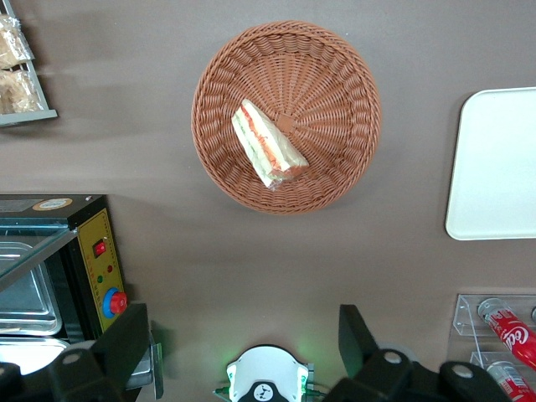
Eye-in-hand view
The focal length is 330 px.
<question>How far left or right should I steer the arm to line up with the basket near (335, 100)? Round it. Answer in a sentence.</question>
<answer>With respect to the gripper tips, the lateral displacement of the basket is 12 centimetres right.</answer>
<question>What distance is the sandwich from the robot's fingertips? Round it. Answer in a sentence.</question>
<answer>From the fingertips, the distance to the sandwich comes to 34 centimetres.</answer>
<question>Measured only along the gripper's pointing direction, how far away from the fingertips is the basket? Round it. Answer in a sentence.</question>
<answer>For the fingertips to be even with the basket, the arm must advance 39 centimetres.</answer>
